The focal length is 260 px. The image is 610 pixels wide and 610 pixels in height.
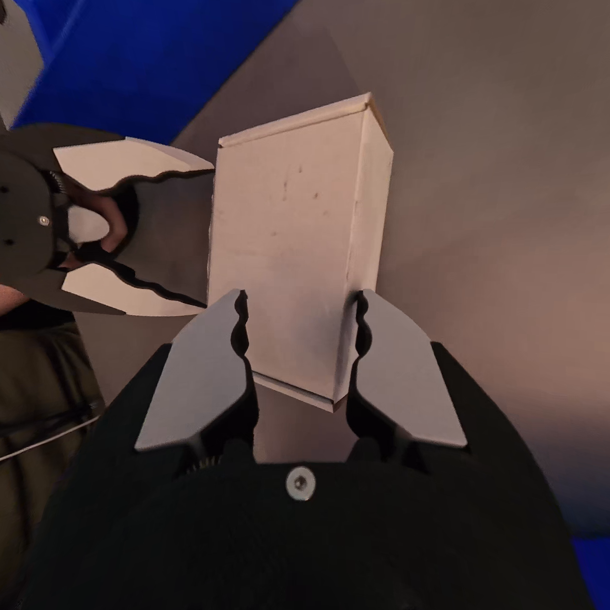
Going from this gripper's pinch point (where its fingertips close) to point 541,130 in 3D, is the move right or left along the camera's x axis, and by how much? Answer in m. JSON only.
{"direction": "right", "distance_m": 0.136}

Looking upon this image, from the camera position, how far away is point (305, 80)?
0.200 meters

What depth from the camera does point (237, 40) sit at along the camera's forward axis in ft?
0.662

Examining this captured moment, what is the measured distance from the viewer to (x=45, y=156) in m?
0.155

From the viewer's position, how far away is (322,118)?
0.435 feet

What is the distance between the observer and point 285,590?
3.8 cm

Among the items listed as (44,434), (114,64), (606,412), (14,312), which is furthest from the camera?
(14,312)

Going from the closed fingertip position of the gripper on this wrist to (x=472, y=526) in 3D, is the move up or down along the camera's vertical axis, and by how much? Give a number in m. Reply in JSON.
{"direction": "down", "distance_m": 0.045}

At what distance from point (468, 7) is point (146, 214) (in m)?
0.313

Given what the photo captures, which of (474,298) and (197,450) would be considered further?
(474,298)

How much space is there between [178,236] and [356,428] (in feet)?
0.861

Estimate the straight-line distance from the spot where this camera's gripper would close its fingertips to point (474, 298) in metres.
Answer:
0.111

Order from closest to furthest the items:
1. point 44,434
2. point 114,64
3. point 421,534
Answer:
point 421,534
point 114,64
point 44,434

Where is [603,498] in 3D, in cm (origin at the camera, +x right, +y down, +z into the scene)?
(16.7, 10.8, 14.3)

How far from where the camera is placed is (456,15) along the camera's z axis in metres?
0.159

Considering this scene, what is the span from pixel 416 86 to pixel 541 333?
17.5 cm

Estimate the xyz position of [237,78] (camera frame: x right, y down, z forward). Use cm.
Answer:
(-6.0, -19.8, 22.5)

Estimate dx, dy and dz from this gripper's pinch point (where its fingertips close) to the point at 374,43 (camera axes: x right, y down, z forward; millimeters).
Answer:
(50, -175, 33)

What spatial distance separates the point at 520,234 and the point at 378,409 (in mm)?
154

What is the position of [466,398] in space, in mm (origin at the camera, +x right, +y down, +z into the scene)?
(45, 26, 71)

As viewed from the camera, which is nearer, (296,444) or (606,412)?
(606,412)

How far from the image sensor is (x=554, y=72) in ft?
0.466

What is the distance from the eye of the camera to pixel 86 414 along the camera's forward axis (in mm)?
358

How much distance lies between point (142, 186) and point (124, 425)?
11.90 inches

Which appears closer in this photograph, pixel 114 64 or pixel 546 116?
pixel 546 116

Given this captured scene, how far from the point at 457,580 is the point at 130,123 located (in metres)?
0.320

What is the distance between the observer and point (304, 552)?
0.042m
